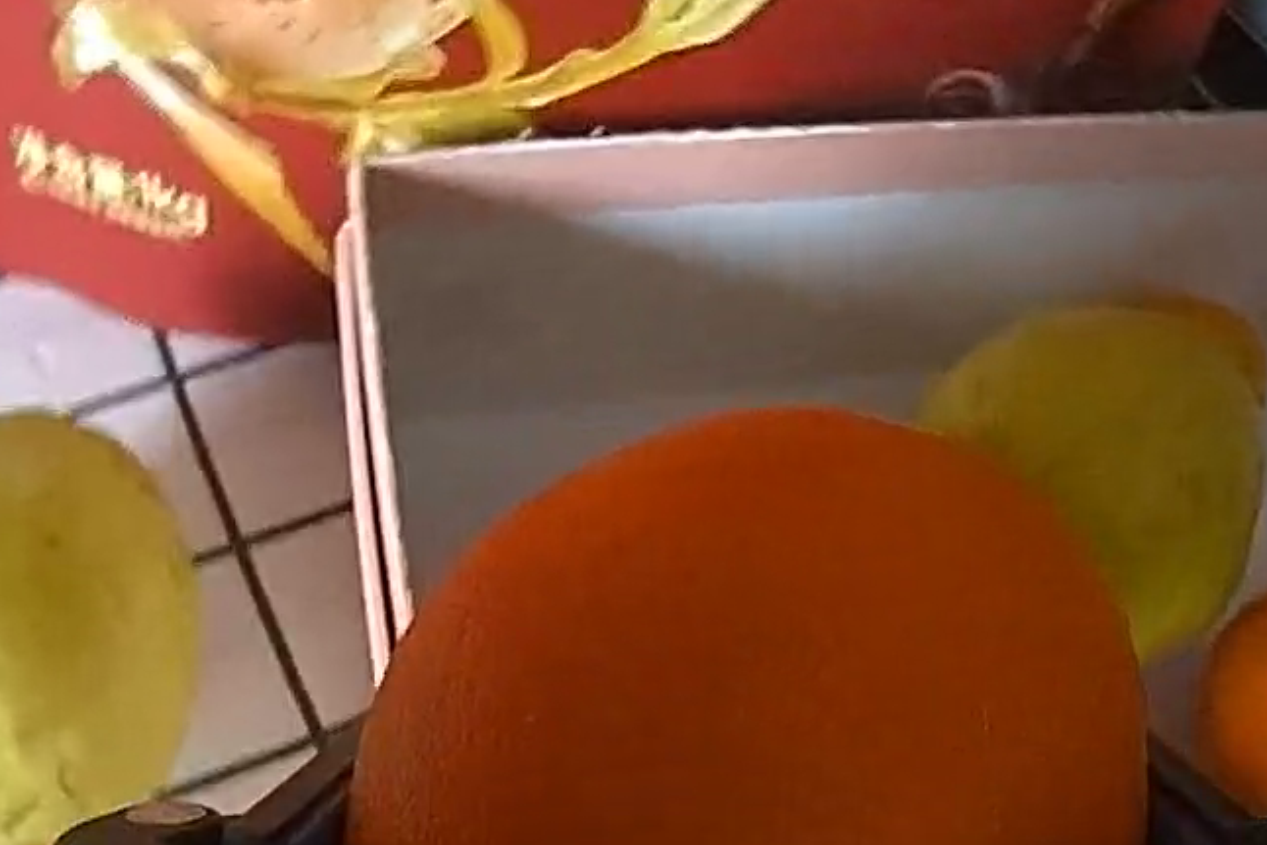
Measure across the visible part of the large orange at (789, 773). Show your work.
Actual size ≈ 6.1 cm
Opposite edges: (349, 791), (1147, 759)
Size in pixels = sqrt((1147 - 349)^2 + (791 - 759)^2) = 799 px
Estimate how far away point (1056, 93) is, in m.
0.256
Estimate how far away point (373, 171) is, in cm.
20.5
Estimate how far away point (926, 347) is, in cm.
26.2
